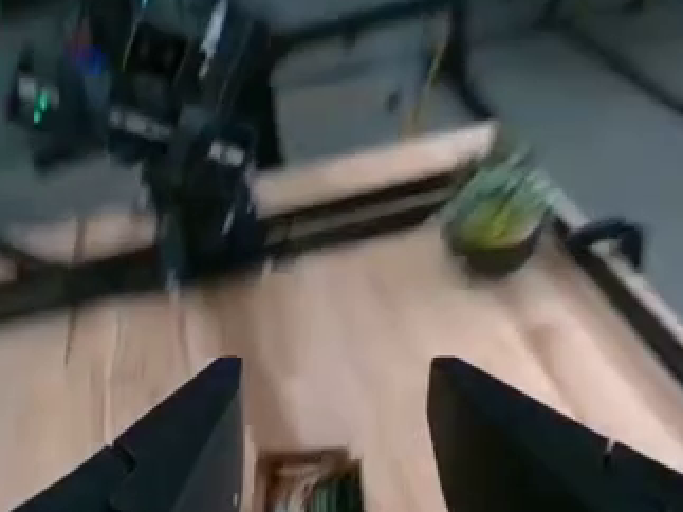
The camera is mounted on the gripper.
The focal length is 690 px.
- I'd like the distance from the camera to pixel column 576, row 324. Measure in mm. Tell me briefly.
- Relative to the camera, pixel column 576, row 324 sits at a depth of 667 mm.
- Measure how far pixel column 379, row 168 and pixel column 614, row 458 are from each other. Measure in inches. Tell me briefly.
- Pixel column 614, row 458 lies at a distance from pixel column 379, row 168 of about 33.0 in.
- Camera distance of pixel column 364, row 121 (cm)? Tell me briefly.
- From the viewpoint of this photo, pixel column 364, row 121 is 279.8 cm away.
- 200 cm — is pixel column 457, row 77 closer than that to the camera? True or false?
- False
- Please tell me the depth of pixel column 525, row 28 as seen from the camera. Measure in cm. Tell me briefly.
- From where the picture was taken, pixel column 525, row 28 is about 336.9 cm away.
